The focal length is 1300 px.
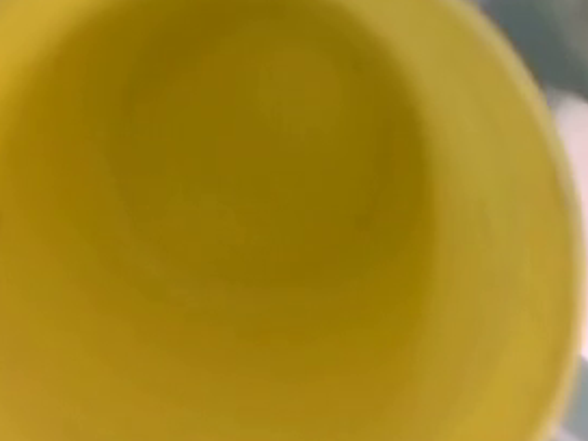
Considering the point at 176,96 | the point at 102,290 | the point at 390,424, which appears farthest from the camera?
the point at 176,96

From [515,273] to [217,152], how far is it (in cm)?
7.8

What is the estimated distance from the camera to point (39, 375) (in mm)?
172

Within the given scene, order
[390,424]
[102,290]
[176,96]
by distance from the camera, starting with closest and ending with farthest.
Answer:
1. [390,424]
2. [102,290]
3. [176,96]

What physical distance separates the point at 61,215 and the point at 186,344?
0.028 meters

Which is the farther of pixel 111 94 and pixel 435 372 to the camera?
pixel 111 94

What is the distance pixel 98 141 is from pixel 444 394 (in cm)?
7.9

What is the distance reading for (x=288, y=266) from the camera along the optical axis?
0.759 feet

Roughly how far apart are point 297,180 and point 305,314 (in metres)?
0.026

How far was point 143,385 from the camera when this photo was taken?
0.613 ft

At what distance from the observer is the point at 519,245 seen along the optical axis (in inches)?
6.50

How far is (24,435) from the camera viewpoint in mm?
162

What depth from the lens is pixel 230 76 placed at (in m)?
0.226

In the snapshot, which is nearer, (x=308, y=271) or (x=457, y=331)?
(x=457, y=331)

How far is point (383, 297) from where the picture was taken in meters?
0.210

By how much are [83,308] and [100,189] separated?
32 mm

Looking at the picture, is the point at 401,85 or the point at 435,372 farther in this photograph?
the point at 401,85

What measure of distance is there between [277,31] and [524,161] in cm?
7.5

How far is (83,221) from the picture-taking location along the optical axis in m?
0.209

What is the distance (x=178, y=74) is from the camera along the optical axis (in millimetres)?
225

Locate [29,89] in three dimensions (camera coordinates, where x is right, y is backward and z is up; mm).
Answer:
(-36, -177, 18)

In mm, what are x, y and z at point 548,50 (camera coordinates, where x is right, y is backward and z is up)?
(45, -236, 30)

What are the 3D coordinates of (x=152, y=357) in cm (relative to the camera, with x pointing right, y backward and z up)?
(-2.1, -19.6, -2.1)
